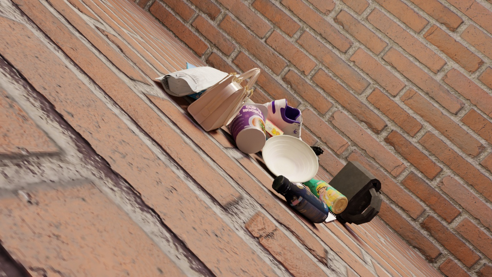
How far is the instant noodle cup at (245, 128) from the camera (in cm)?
101.0
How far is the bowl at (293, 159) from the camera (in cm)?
106.5
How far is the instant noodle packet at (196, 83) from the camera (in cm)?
99.9
